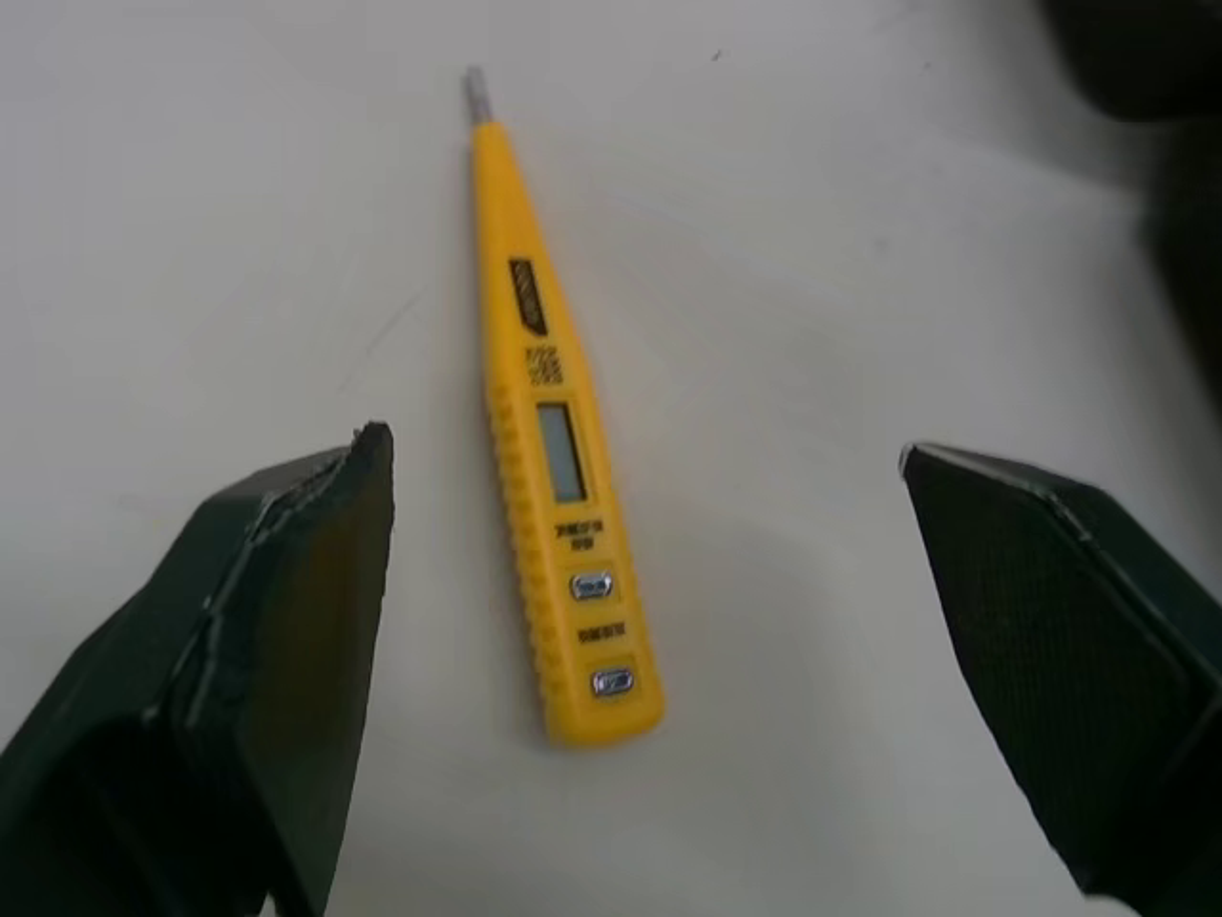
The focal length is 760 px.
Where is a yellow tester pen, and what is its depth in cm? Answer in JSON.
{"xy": [556, 459], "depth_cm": 14.0}
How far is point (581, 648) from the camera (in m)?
0.128
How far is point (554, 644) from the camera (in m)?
0.128
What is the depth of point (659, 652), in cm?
14.0
